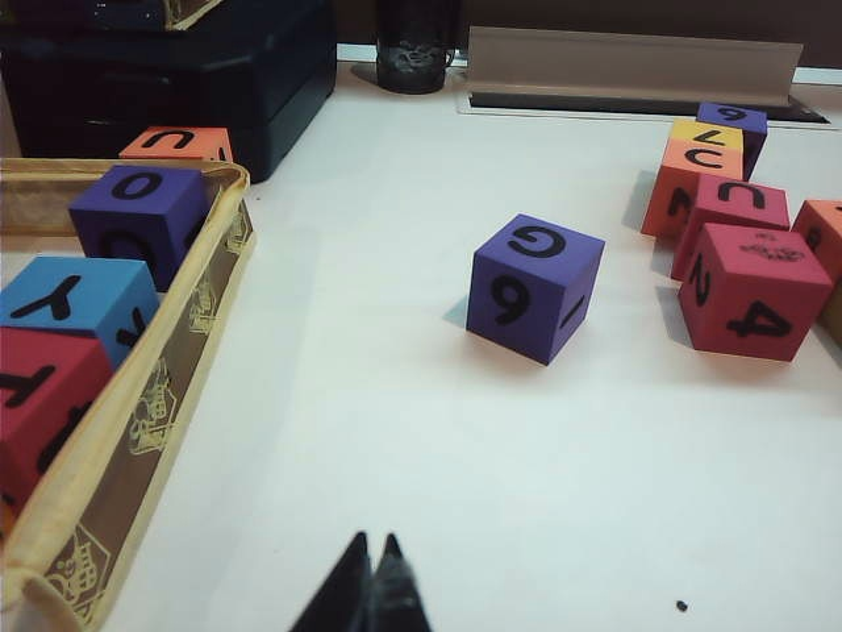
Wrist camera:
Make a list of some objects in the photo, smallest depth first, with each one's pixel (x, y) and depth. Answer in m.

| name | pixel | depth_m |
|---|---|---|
| brown fabric tray | [67, 556] | 0.176 |
| orange cube | [7, 515] | 0.207 |
| red cube | [49, 381] | 0.210 |
| blue cube | [112, 302] | 0.245 |
| purple cube | [533, 281] | 0.283 |
| red cube | [747, 291] | 0.296 |
| purple cube | [153, 215] | 0.302 |
| red cube | [722, 200] | 0.351 |
| orange cube | [159, 142] | 0.374 |
| orange cube | [675, 190] | 0.391 |
| black plastic case | [261, 71] | 0.414 |
| purple cube | [753, 124] | 0.458 |
| black mug | [415, 38] | 0.601 |

